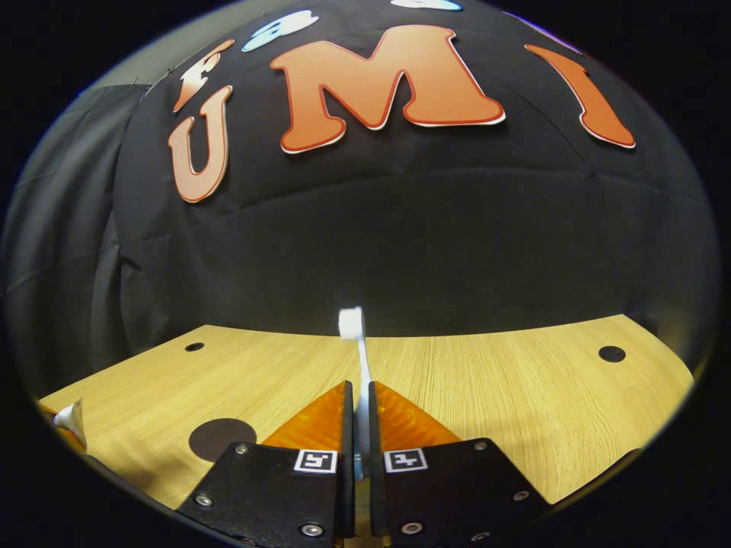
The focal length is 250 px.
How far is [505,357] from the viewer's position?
302 mm

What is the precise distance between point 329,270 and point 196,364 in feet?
1.199

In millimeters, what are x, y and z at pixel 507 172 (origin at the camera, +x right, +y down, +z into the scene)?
(208, -169, 284)

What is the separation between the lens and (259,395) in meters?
0.292

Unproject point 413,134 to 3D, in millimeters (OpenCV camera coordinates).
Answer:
(74, -234, 302)

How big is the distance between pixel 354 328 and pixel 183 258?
0.621 metres

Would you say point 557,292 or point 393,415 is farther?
point 557,292

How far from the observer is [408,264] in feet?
1.271

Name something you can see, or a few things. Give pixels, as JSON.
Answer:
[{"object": "toothbrush", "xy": [362, 357]}]

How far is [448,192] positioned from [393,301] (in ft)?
0.734

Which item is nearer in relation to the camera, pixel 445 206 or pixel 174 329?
pixel 445 206

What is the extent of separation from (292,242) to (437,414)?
38.6cm

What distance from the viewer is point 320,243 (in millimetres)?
417

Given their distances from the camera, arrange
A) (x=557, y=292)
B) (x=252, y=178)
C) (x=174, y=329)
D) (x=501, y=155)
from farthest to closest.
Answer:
1. (x=174, y=329)
2. (x=252, y=178)
3. (x=557, y=292)
4. (x=501, y=155)

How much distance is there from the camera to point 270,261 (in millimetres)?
463

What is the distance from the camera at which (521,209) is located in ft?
0.981

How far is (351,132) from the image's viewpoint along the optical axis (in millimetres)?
324

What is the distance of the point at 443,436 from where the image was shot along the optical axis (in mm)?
76
